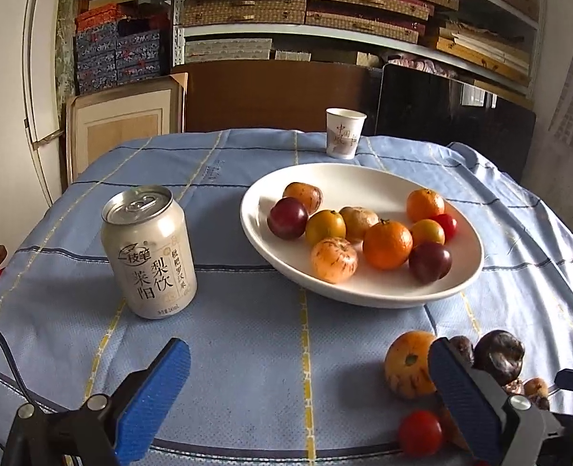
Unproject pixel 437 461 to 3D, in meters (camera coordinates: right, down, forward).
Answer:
(0.092, 0.141, 0.121)

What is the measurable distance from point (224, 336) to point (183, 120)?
122.3 centimetres

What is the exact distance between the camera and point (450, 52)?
3.415 ft

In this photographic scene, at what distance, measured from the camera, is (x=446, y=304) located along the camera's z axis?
0.764 feet

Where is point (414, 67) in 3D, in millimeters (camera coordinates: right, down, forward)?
(599, -825, 1166)

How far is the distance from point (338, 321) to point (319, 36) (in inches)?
54.91

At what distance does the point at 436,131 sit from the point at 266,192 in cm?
121.3

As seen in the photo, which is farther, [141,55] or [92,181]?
[141,55]

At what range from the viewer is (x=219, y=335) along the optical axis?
20.6cm

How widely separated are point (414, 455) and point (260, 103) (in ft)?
4.331

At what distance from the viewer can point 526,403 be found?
2.05 inches

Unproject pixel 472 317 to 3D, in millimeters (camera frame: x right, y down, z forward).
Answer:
(171, 76, 223)

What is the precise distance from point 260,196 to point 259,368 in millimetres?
188

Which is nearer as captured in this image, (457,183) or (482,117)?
(457,183)

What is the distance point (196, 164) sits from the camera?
0.469 metres

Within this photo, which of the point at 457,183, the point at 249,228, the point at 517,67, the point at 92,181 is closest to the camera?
the point at 249,228

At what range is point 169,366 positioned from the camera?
0.093 metres

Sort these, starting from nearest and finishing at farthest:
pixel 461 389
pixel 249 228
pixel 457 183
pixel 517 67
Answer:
1. pixel 461 389
2. pixel 249 228
3. pixel 457 183
4. pixel 517 67

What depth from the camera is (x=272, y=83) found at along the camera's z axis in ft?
3.870

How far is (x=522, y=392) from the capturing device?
136 mm

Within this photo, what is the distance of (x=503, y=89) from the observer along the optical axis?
113.7cm

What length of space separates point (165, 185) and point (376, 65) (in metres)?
1.292

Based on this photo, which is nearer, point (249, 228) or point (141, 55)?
point (249, 228)
